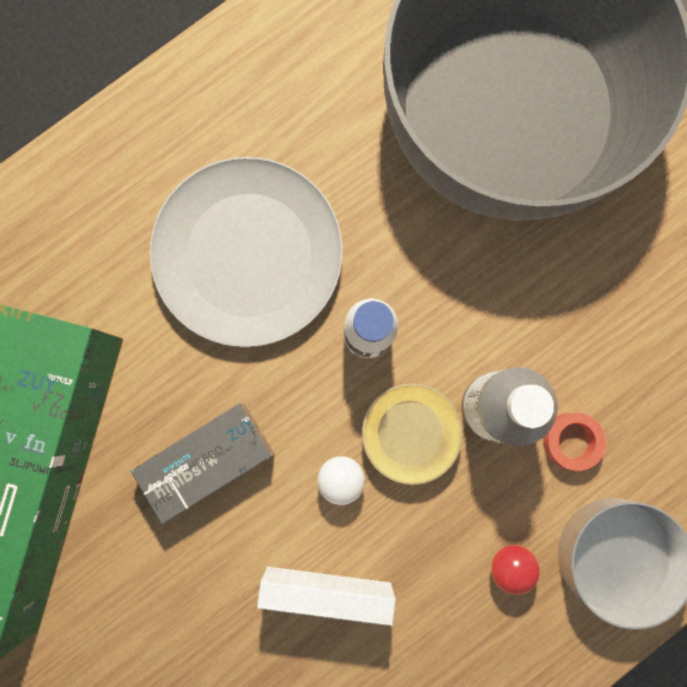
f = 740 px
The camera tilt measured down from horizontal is 85°.
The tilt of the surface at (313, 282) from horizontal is 27°.
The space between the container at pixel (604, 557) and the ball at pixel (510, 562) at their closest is 2.1 centimeters.
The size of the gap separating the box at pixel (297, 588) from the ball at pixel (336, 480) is 6.2 centimeters.
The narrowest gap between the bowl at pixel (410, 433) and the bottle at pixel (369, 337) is 3.0 centimeters.
